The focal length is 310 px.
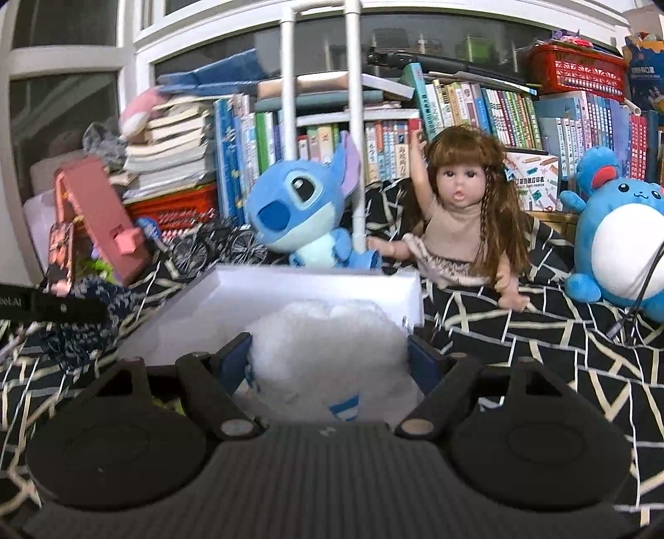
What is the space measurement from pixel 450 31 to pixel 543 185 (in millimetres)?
468

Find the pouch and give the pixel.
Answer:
[79, 327]

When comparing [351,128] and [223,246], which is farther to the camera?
[223,246]

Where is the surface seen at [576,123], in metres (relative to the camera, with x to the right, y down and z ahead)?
(0.431, -0.247, 0.363)

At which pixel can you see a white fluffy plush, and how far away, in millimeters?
[327, 344], 141 millimeters

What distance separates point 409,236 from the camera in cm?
47.1

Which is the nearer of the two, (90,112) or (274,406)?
(274,406)

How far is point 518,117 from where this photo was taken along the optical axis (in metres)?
0.436

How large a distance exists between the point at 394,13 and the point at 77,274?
3.033 ft

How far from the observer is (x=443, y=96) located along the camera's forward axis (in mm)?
456

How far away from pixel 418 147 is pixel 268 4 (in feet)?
1.814

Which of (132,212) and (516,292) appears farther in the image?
(132,212)

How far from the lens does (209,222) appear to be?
0.526m

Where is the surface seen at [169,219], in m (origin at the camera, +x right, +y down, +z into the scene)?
(-0.314, -0.092, 0.551)

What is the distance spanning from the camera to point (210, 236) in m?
0.520

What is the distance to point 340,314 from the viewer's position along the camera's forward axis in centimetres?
15.5

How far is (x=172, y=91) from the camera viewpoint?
51.5 centimetres

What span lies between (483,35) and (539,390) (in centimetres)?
83.5

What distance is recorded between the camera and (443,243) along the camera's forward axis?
41.1 centimetres
